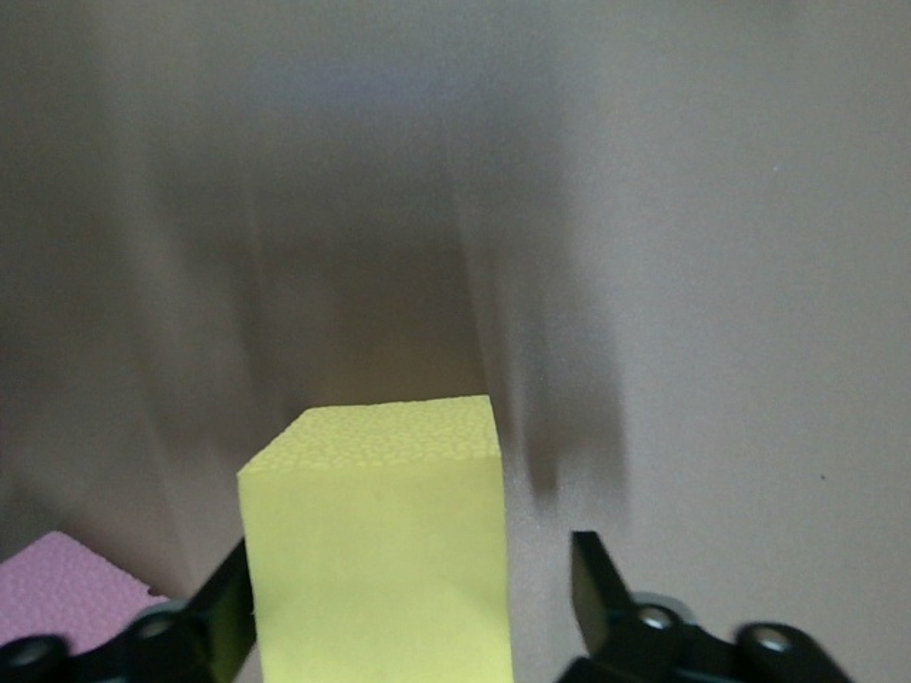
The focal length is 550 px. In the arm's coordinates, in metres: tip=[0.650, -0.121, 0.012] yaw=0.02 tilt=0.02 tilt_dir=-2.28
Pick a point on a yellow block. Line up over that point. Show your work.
Yellow block: pixel (377, 547)
Going straight down, the gripper lands at: (422, 544)
Offset right in the image ≈ -0.006 m
Offset up in the image ≈ 0.023 m
Image right, in the arm's axes = (cos(yaw), sin(yaw)) = (cos(0.02), sin(0.02)) = (1.000, 0.020)
Image up, in the arm's axes = (-sin(yaw), cos(yaw)) = (-0.020, 1.000)
Move = offset right × image right + offset up × image up = -0.006 × (1.000, 0.020) + 0.023 × (-0.020, 1.000) = (-0.006, 0.023) m
Goal = tip + move = (0.650, -0.121) + (-0.006, 0.023) = (0.644, -0.098) m
Length of the move = √((-0.006)² + 0.023²) = 0.024 m
Already lined up (within 0.02 m)? 0.024 ≥ 0.02, so no
